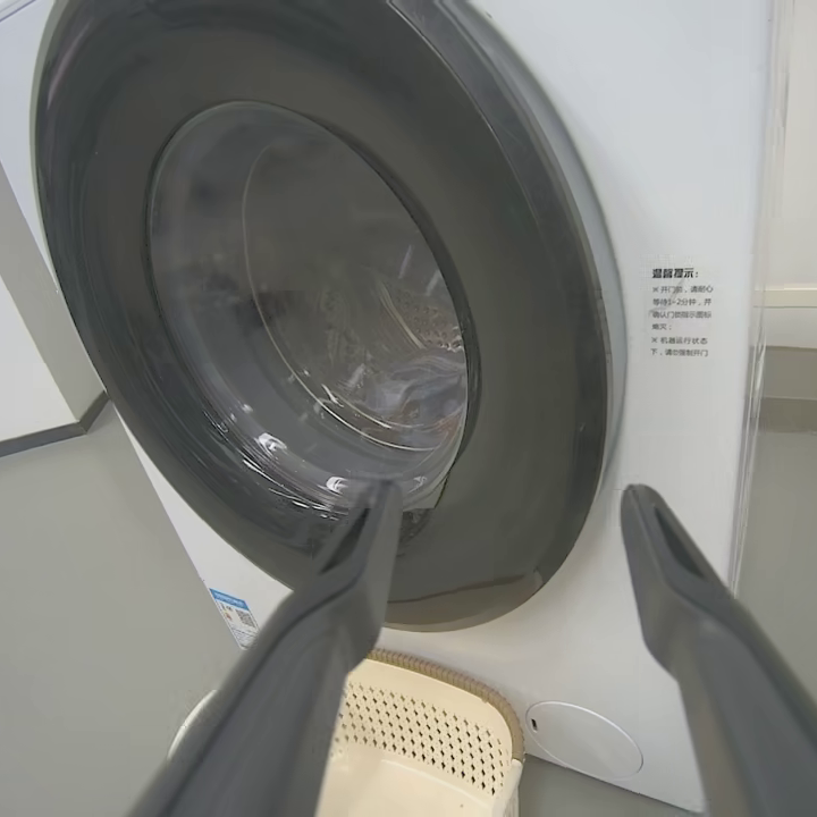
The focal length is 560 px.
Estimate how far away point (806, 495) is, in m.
0.872
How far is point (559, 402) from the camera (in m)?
0.277
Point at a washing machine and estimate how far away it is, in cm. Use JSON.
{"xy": [410, 140], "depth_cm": 25.1}
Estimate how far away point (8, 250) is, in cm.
141.7
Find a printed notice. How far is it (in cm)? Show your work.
Position in the image: (682, 296)
Edge pixels: (680, 267), (680, 358)
Apparent span = 358 - 267 = 91 px
Actual span ≈ 4.6 cm
Depth = focal length · actual span / apparent span = 560 · 4.6 / 91 = 28.3 cm
